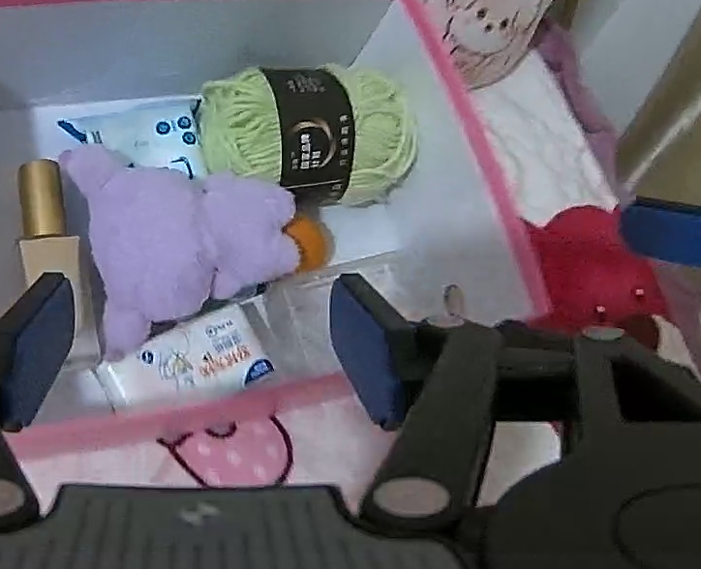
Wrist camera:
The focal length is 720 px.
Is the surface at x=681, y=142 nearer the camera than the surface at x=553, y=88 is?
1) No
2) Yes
1) No
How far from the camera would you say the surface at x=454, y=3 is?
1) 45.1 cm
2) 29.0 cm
1) 45.1 cm
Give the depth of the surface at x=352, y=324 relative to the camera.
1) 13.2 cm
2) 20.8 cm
1) 13.2 cm
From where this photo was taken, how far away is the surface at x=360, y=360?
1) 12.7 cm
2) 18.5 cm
1) 12.7 cm
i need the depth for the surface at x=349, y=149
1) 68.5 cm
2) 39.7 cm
2) 39.7 cm
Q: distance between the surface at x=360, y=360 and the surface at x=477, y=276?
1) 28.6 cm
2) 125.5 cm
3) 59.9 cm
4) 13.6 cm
1) 28.6 cm
